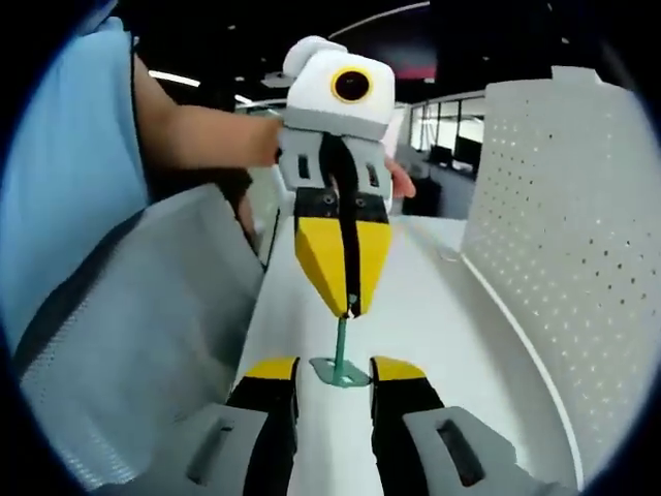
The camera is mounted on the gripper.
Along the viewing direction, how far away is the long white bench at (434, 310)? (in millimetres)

I'd say 288 millimetres.

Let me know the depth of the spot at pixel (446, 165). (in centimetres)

222.4 centimetres.

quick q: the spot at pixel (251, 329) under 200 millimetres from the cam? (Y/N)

N

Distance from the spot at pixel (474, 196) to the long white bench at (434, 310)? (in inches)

~9.8 inches

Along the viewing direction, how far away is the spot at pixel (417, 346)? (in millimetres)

Its depth is about 235 millimetres.

